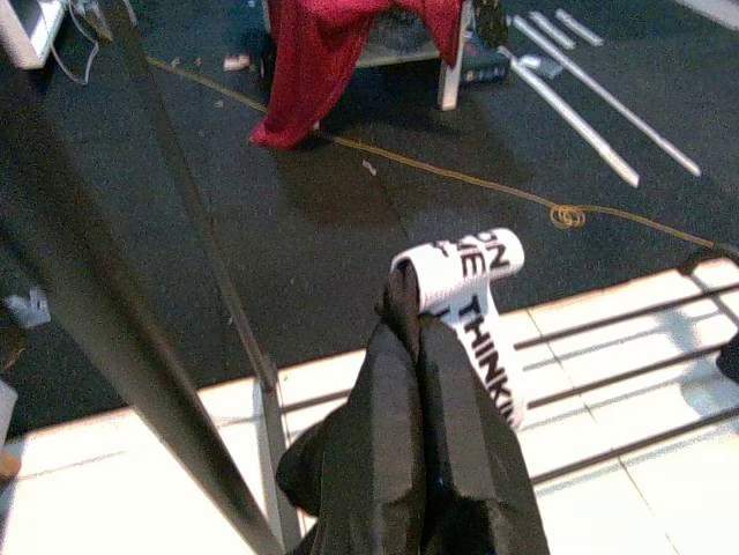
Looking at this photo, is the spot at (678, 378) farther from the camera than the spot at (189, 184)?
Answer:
Yep
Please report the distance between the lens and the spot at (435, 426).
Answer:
6.8 cm
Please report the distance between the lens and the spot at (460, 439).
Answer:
6.5 cm
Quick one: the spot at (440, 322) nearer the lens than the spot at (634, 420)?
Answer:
Yep
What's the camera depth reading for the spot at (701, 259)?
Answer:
104.4 cm
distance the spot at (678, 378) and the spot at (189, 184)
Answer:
91.8 cm
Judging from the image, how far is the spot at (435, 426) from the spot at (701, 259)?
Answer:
121.6 cm
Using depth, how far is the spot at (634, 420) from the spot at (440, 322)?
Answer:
90.0 cm
